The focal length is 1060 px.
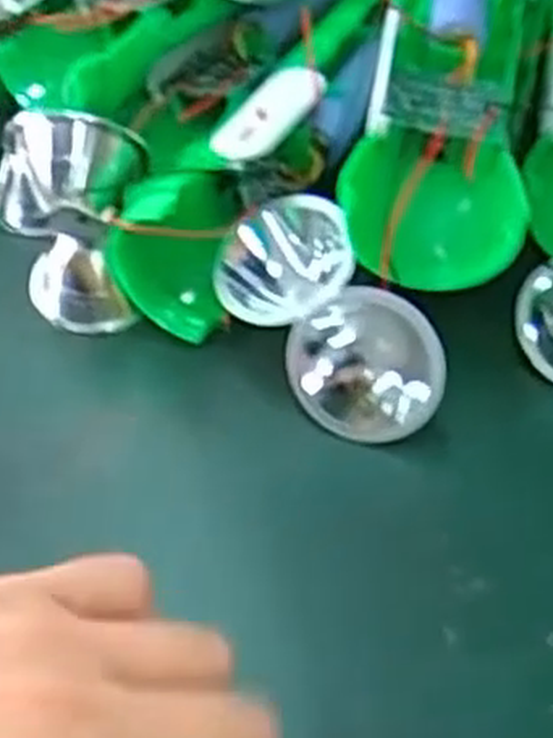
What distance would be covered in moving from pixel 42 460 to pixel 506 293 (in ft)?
0.50

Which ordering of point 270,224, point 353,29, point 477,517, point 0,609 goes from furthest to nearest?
point 353,29 > point 270,224 > point 477,517 > point 0,609

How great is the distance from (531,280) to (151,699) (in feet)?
0.60

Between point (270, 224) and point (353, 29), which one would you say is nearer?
point (270, 224)

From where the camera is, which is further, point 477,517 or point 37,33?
point 37,33

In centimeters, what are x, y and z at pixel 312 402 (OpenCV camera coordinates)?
(1.1, 1.0, 31.0)

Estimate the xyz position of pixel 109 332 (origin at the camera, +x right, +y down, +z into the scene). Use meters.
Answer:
(-0.054, -0.012, 0.341)

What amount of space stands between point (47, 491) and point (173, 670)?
0.11 metres

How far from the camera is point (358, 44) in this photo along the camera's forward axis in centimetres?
37.1

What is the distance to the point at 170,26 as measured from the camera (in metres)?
0.36

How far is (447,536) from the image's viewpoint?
29.0 centimetres

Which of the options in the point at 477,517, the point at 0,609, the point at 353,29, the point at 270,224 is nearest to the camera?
the point at 0,609

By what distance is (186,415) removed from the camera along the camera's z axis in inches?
12.66

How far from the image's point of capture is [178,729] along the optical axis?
0.21m

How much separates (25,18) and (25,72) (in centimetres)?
1.8

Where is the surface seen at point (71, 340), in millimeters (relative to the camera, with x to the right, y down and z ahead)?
(-66, -9, 340)

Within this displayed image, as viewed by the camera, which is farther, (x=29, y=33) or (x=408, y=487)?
(x=29, y=33)

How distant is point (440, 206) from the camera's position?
326 mm

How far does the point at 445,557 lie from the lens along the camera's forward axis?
28.6 cm

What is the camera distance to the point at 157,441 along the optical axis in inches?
12.60

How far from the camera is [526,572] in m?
0.28

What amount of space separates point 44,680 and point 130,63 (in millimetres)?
218
